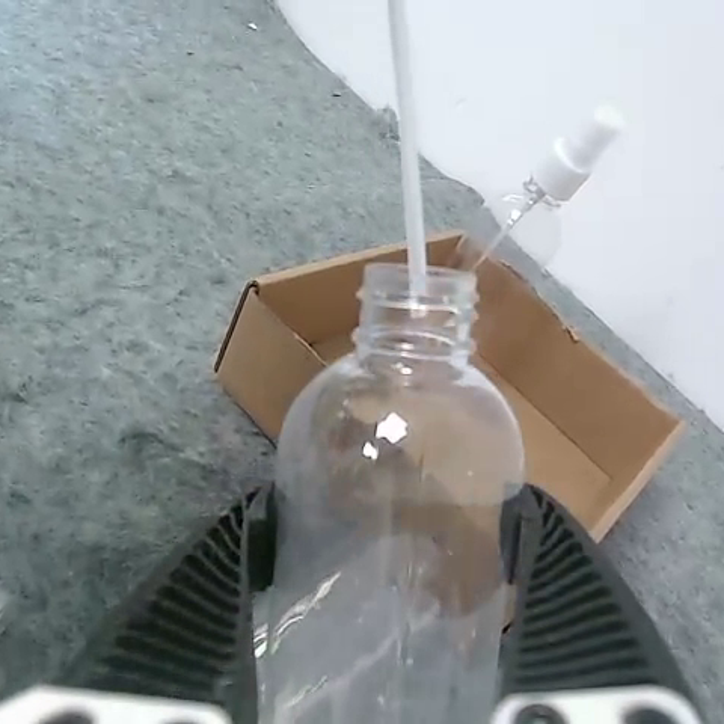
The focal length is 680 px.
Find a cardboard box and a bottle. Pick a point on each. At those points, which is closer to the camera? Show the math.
Cardboard box: pixel (598, 433), depth ≈ 36.3 cm
Bottle: pixel (403, 459), depth ≈ 11.4 cm
Comparison: 11.4 < 36.3
Closer to the camera: bottle
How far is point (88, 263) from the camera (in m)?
0.300
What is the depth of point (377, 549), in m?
0.118
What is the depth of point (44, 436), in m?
0.235
